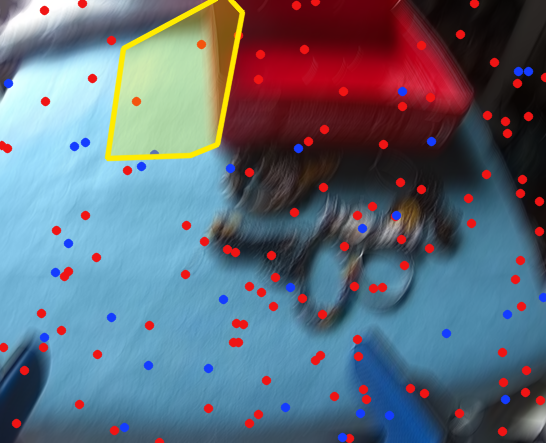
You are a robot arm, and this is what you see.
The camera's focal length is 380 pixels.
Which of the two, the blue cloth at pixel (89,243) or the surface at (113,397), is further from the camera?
blue cloth at pixel (89,243)
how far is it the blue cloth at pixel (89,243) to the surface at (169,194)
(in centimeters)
7.7
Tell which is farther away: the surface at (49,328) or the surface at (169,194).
surface at (169,194)
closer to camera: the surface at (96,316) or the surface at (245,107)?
surface at (96,316)
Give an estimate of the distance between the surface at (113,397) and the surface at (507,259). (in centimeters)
35.0
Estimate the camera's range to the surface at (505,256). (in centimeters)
30.7
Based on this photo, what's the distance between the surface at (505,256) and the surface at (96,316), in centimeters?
35.4
